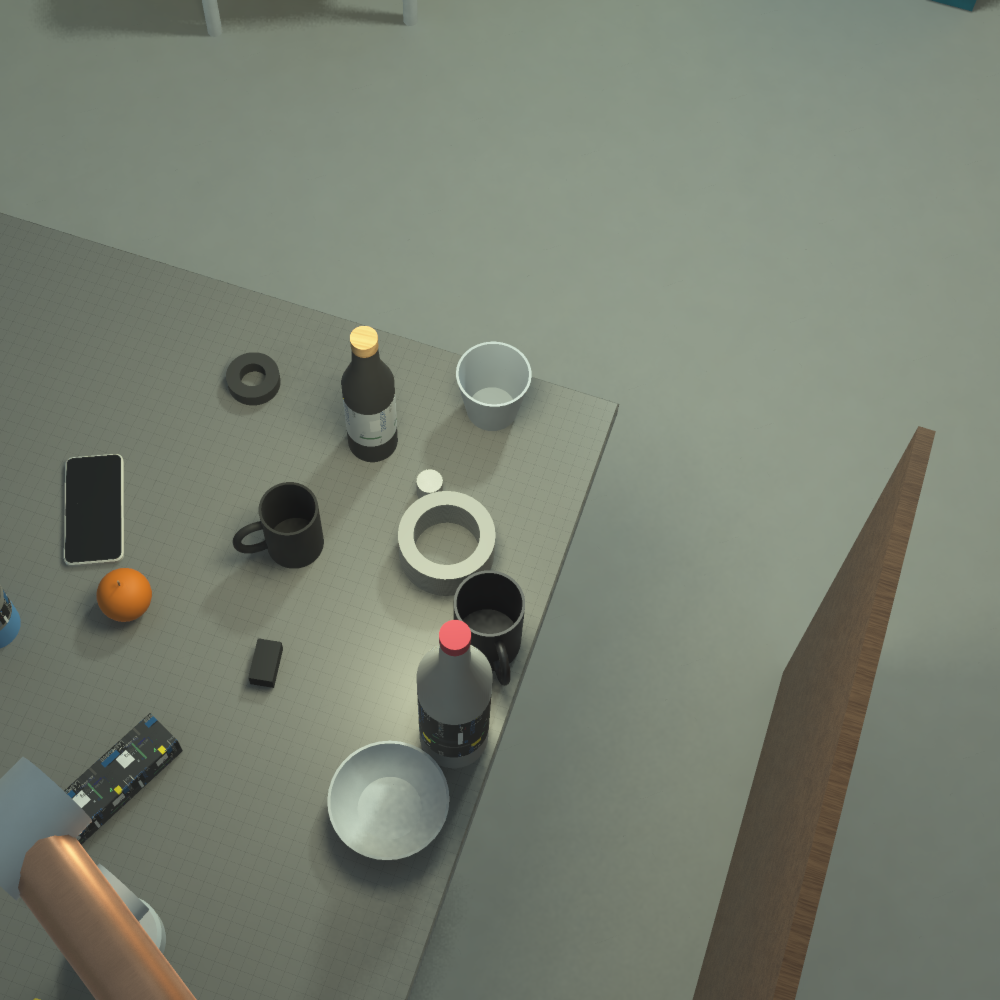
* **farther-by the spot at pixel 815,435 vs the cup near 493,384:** 76 centimetres
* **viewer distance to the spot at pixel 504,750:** 243 centimetres
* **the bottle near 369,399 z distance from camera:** 176 centimetres
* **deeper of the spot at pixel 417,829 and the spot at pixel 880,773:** the spot at pixel 880,773
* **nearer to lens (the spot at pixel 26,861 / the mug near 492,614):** the spot at pixel 26,861
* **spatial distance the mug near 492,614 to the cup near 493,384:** 30 centimetres
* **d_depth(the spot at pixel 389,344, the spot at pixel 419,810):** 27 centimetres
